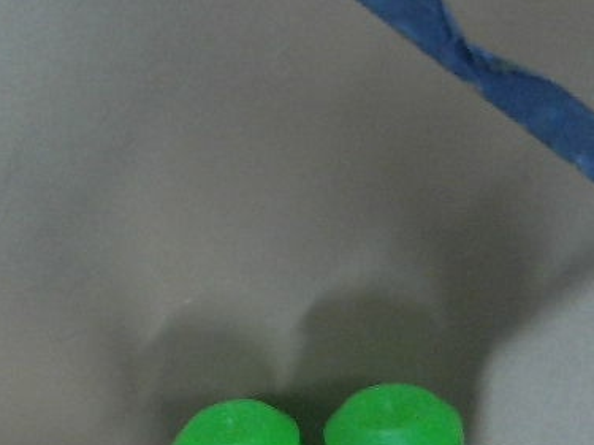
Measured from the camera, the surface at (577, 178) is 5.7 inches away.
Seen from the camera, the surface at (333, 181) lies at a depth of 5.9 inches.
The distance from the camera to the surface at (209, 56) is 5.7 inches.
The distance separating the surface at (458, 266) and the surface at (333, 181) is roughly 1.2 inches.
The range from the camera to the surface at (444, 398) is 6.3 inches.
